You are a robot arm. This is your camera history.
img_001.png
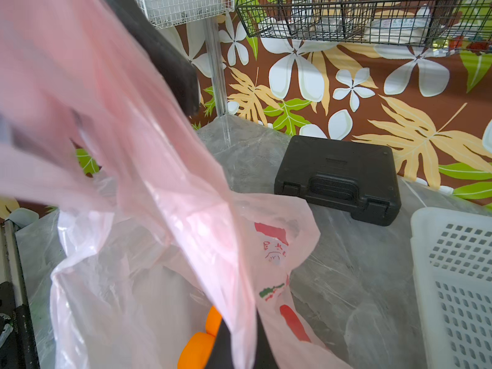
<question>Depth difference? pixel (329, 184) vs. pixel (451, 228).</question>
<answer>13.4 centimetres</answer>
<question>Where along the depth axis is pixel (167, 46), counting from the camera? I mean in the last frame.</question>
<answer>6.8 centimetres</answer>
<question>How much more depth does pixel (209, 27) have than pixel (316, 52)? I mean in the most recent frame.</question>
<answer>15.2 centimetres</answer>
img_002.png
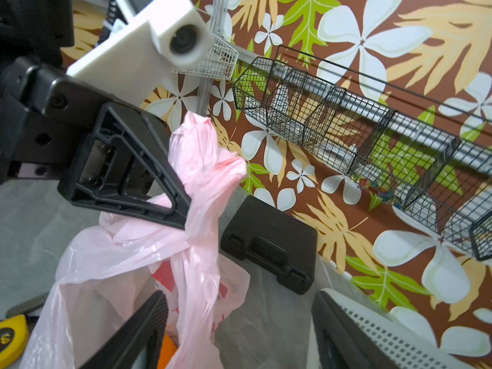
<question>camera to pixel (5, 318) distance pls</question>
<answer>30.1 centimetres</answer>
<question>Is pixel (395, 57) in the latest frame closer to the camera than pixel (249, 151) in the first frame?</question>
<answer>yes</answer>
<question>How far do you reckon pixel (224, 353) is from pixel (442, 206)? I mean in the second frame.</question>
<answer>51.6 centimetres</answer>
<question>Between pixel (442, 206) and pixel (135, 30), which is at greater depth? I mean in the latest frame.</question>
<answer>pixel (442, 206)</answer>
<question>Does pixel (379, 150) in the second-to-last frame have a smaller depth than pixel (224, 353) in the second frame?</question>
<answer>no</answer>
